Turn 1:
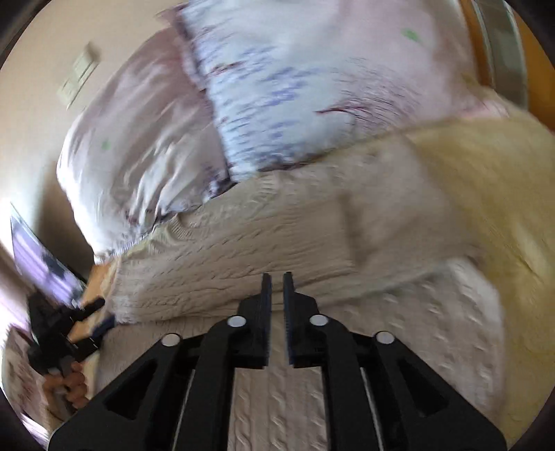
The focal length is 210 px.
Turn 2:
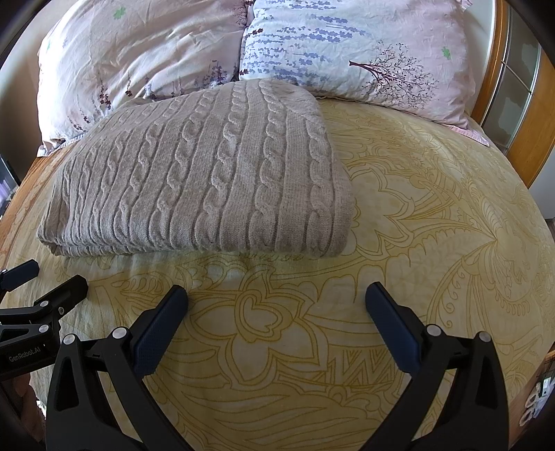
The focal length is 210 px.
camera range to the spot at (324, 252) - 4.1 in
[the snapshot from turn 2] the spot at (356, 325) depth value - 4.0 in
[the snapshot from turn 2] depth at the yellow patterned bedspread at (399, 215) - 5.8 in
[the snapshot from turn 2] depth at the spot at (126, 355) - 2.0 in
